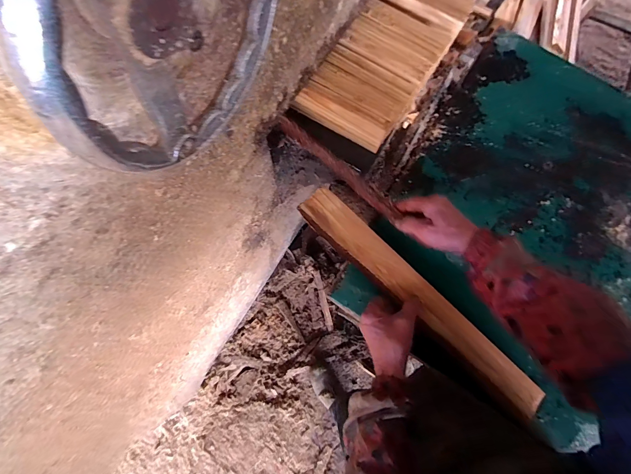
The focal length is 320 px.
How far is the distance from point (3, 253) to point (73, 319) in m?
0.123

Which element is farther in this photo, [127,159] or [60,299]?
[60,299]

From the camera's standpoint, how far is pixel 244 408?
3.983ft

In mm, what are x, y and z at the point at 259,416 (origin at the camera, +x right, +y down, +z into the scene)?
(-215, 685, 1213)

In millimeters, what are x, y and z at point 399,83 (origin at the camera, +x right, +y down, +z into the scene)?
(135, -246, 518)

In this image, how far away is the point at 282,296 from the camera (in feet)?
4.285

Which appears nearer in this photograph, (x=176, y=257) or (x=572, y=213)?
(x=176, y=257)

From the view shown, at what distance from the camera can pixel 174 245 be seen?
400 millimetres

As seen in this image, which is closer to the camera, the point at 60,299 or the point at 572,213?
the point at 60,299

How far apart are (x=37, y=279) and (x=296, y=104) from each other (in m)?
0.449

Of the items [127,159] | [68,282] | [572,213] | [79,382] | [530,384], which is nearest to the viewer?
[127,159]

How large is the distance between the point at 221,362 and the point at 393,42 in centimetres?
111.6

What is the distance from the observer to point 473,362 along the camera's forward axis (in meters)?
0.499

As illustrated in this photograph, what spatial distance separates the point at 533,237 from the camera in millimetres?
569

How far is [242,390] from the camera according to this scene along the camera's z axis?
1.217 metres

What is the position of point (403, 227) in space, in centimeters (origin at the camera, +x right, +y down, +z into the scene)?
(13.3, -1.4, 48.5)

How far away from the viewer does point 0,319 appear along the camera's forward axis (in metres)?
0.224

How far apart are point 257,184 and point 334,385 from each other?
935 millimetres

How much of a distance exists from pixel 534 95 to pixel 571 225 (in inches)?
10.18

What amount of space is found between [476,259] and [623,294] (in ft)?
1.095

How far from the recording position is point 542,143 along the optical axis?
60.6 cm

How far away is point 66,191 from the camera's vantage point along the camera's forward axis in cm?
21.7

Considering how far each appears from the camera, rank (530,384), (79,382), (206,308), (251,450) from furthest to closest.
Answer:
(251,450) > (206,308) > (530,384) > (79,382)
